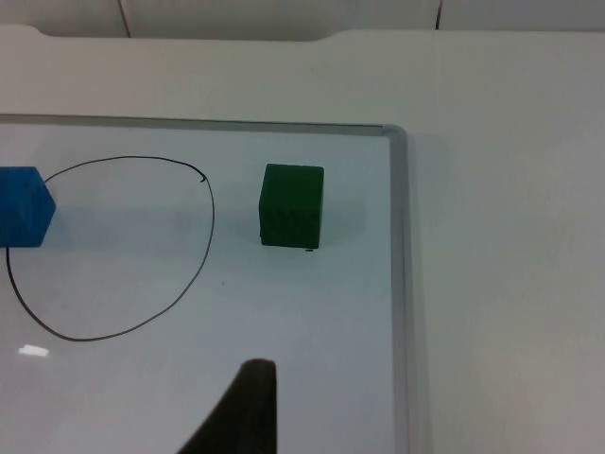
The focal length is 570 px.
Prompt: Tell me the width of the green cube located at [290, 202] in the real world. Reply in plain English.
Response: The green cube located at [290, 202] has a width of 5 cm.

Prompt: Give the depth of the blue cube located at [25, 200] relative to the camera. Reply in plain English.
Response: From the viewpoint of this photo, the blue cube located at [25, 200] is 47 cm away.

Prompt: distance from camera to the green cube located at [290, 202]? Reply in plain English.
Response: The depth of the green cube located at [290, 202] is 45 cm.

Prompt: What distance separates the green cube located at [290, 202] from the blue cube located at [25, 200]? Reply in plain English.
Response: A straight line from the green cube located at [290, 202] to the blue cube located at [25, 200] would be 21 cm long.

